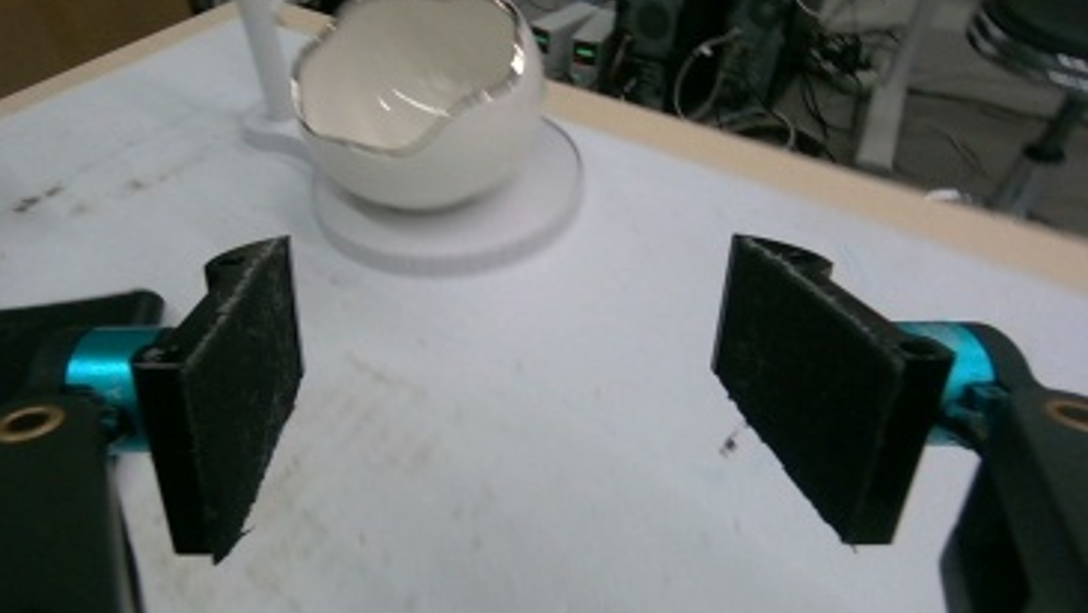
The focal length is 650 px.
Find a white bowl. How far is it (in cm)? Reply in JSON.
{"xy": [417, 78], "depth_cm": 38.8}
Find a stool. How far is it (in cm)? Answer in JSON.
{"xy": [1030, 25], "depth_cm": 73.9}
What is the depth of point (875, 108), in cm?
147.5
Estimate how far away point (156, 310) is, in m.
0.323
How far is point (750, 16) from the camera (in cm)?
148.4
